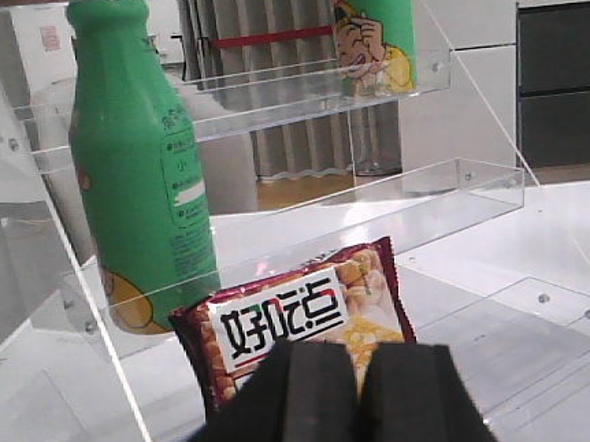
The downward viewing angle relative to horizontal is 17°.
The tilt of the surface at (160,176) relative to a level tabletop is 88°.
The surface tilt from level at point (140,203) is 89°.
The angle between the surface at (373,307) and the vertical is 19°.
